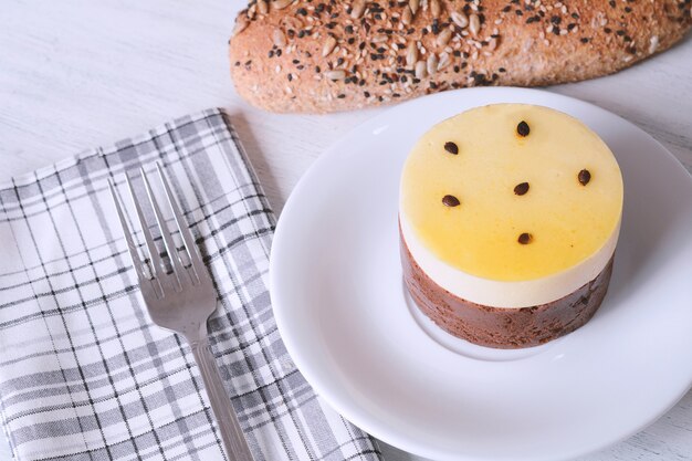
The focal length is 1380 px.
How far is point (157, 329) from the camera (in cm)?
50.4
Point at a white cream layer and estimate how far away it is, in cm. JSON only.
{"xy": [507, 289], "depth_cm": 44.6}
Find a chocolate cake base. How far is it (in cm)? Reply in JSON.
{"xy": [502, 318], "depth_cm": 46.1}
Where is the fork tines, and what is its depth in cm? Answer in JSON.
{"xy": [166, 236], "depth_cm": 51.2}
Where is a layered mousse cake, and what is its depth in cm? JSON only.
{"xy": [510, 223], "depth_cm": 45.1}
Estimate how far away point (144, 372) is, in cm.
49.4
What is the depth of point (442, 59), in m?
0.550
